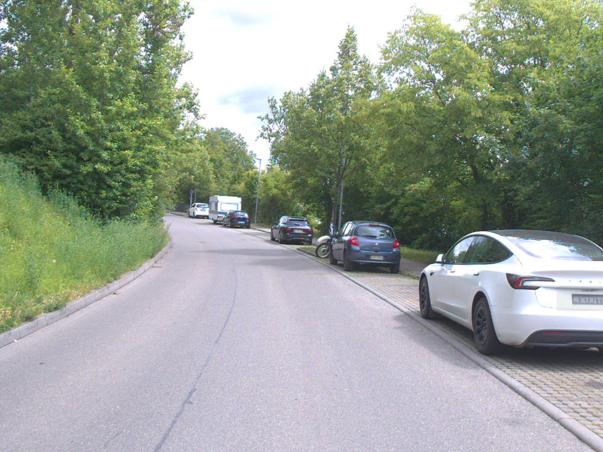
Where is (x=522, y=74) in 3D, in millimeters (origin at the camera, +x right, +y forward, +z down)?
(6343, 18130, -4148)

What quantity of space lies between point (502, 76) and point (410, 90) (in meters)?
3.04

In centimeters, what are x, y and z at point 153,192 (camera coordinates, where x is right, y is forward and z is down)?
(-609, 2697, -131)

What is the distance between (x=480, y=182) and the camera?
20.5m

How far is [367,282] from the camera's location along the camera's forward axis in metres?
16.0

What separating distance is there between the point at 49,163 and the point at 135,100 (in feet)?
13.1

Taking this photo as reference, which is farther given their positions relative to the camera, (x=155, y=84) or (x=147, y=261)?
(x=155, y=84)

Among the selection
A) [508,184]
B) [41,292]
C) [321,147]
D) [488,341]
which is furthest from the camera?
[321,147]

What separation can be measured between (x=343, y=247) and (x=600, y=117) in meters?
7.83

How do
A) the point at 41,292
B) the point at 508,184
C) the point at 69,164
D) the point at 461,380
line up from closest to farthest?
the point at 461,380 < the point at 41,292 < the point at 508,184 < the point at 69,164

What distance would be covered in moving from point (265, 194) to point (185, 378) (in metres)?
54.5

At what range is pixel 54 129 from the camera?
847 inches

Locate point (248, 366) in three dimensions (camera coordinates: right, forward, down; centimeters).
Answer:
(-58, 701, 145)

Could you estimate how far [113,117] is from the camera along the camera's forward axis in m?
20.8

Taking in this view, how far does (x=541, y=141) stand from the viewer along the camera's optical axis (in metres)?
15.1

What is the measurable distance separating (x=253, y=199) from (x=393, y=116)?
47.9 metres

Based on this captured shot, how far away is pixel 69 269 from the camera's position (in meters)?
12.7

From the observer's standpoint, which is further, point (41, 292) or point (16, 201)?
point (16, 201)

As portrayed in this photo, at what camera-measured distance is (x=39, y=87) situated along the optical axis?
22997 mm

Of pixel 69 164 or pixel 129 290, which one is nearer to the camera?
pixel 129 290

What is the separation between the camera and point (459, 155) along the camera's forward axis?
804 inches

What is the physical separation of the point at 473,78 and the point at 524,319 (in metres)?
12.5

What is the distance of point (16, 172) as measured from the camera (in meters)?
18.2
